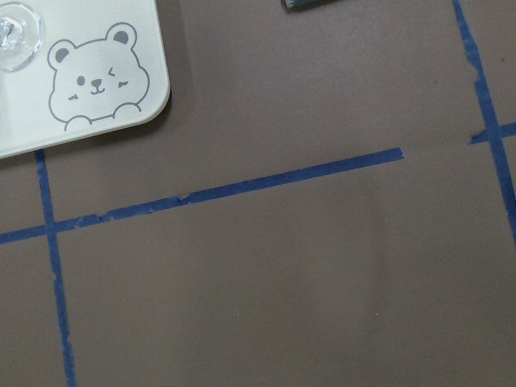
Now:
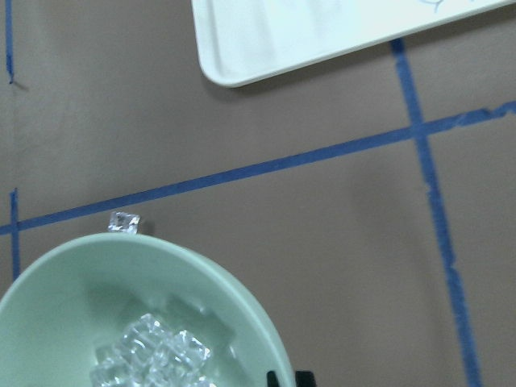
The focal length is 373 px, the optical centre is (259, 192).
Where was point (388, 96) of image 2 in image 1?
[31, 197]
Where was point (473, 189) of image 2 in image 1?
[83, 279]
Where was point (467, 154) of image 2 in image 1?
[81, 250]
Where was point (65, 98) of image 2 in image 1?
out of view
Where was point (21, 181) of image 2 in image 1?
out of view
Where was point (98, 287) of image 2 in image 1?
out of view
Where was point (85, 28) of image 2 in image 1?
out of view
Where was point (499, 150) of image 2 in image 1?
[102, 248]
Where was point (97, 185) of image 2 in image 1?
out of view
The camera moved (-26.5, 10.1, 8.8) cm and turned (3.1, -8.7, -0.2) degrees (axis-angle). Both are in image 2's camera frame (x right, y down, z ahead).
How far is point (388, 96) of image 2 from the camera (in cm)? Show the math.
Match in image 1: (31, 197)
Lens distortion: small
With the camera's turn undone = (31, 197) rotated by (-3.1, 8.7, 0.2) degrees = (102, 215)
Parallax in x = 102 - 388 = -286 px
Pixels from centre = 102 - 259 = -157 px
Depth = (focal length · move right - pixels from centre · move ahead) / parallax = (373 · (-26.5) - (-157) · 8.8) / (-286) = (-9884.5 - (-1381.6)) / (-286) = -8502.9 / (-286) = 29.7 cm
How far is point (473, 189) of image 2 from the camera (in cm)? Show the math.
Match in image 1: (83, 279)
Lens distortion: small
With the camera's turn undone = (83, 279) rotated by (-3.1, 8.7, 0.2) degrees = (146, 294)
Parallax in x = 146 - 473 = -327 px
Pixels from centre = 146 - 259 = -113 px
Depth = (focal length · move right - pixels from centre · move ahead) / parallax = (373 · (-26.5) - (-113) · 8.8) / (-327) = (-9884.5 - (-994.4)) / (-327) = -8890.1 / (-327) = 27.2 cm
